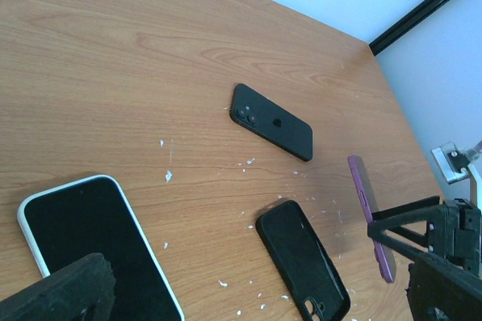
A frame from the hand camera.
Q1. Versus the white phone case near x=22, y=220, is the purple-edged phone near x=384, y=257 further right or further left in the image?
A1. right

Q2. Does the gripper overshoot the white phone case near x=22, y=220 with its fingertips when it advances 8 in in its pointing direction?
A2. yes

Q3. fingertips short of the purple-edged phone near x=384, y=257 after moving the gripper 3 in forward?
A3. yes

